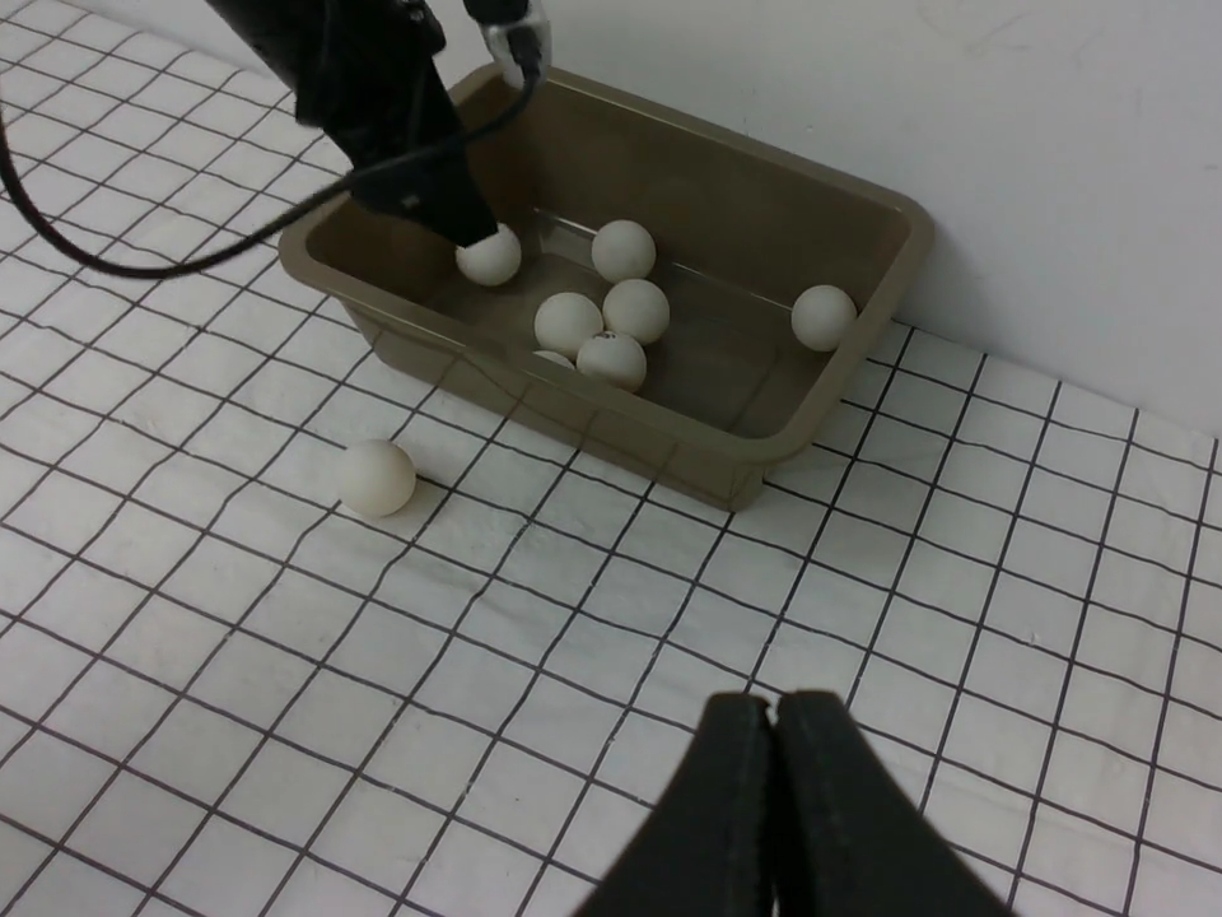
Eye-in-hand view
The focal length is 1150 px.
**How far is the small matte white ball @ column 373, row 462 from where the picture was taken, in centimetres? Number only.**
59.2

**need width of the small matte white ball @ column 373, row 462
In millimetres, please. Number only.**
39

